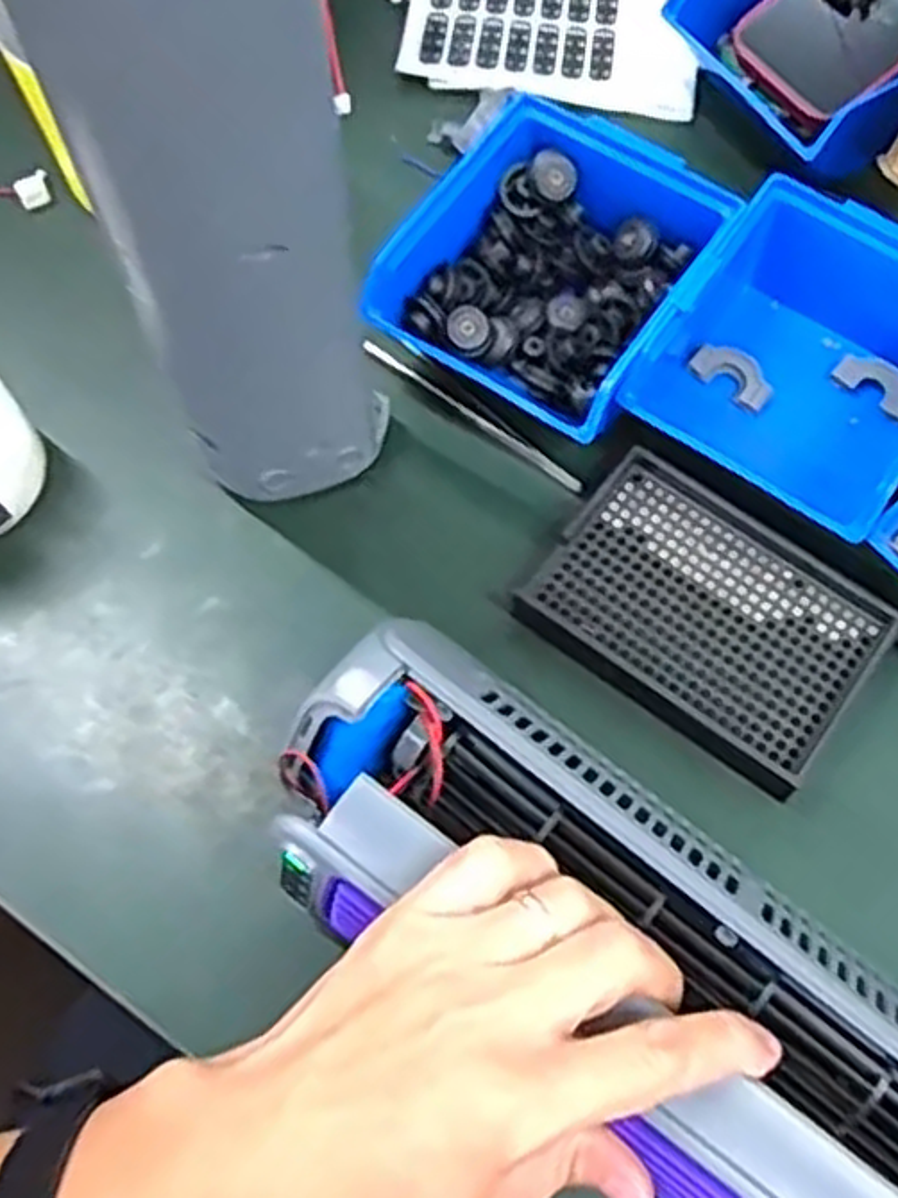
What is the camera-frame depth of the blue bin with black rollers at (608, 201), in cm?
48.7
